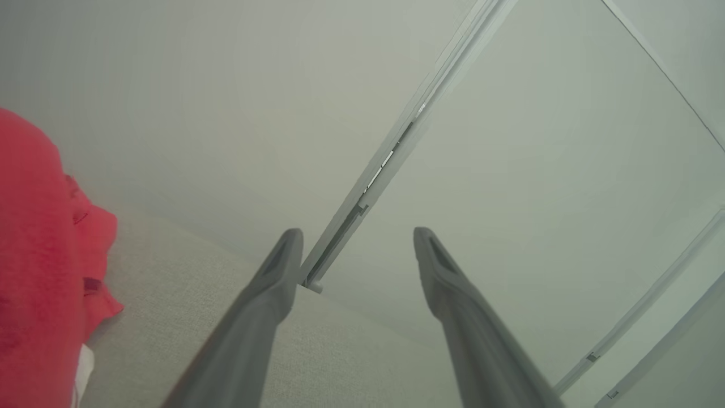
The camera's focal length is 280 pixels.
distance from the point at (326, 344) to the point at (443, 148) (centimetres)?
Straight line: 52.9 cm.
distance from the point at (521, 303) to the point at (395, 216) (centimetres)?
Straight line: 51.1 cm.
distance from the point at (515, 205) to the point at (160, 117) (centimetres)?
Straight line: 89.7 cm.
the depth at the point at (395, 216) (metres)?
Approximately 0.741 m.
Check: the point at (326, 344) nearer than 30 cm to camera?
No
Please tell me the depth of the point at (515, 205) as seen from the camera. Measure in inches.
30.4 in, roughly.
